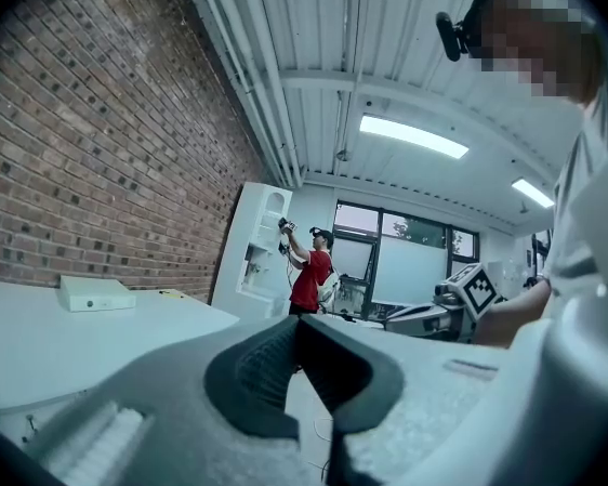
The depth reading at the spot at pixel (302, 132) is 6.6 feet.
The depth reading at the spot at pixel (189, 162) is 3.2 feet.
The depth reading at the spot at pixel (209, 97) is 2.9 feet.
